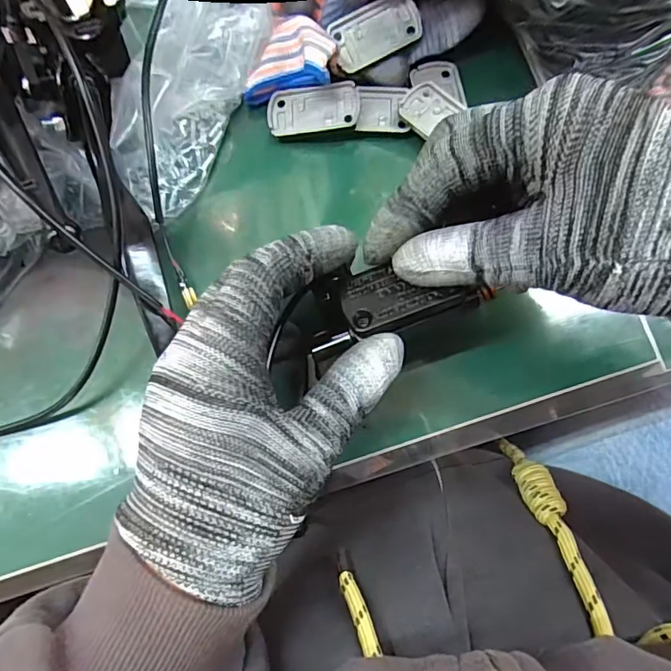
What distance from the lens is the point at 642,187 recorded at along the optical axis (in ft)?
0.469

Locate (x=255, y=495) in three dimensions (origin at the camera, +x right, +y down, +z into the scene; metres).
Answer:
(-0.028, 0.055, 0.169)

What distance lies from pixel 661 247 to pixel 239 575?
0.568 ft

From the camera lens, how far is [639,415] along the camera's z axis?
0.414 m

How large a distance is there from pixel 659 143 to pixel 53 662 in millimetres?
255

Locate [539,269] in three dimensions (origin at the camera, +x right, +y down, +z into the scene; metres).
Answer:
(0.068, -0.021, 0.163)

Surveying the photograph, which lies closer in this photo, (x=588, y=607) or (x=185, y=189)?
(x=588, y=607)

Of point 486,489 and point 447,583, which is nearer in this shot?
point 447,583

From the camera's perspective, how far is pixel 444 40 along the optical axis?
0.284 metres

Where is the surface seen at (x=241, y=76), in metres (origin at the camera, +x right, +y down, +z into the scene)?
(-0.051, -0.141, 0.282)

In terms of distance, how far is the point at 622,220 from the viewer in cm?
14.6

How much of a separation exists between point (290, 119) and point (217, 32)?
5.3cm

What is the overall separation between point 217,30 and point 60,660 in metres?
0.286

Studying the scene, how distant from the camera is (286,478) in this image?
17.2 centimetres

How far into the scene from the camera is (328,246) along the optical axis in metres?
0.194

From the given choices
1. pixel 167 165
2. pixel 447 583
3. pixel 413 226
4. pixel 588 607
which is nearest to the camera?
pixel 413 226

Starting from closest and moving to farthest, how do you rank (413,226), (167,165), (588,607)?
(413,226) → (588,607) → (167,165)

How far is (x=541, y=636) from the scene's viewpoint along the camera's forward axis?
8.38 inches

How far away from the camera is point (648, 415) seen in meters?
0.411

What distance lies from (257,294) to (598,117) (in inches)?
4.78

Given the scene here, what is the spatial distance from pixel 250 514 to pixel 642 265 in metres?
0.149

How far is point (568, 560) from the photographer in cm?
23.4

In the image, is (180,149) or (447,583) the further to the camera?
(180,149)
